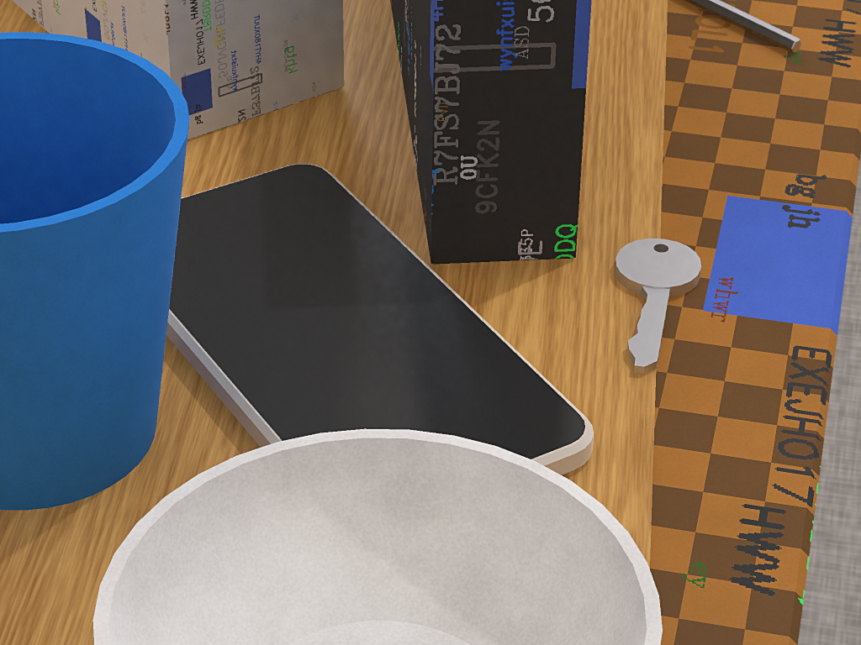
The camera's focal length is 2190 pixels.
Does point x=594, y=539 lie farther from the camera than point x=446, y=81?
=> No.
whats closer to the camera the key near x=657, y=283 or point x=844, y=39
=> key near x=657, y=283
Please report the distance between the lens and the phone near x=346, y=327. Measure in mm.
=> 545
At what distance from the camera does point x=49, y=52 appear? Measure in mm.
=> 506
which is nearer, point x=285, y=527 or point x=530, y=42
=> point x=285, y=527
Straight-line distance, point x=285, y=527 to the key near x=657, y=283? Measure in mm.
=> 147
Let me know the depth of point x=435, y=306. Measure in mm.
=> 553
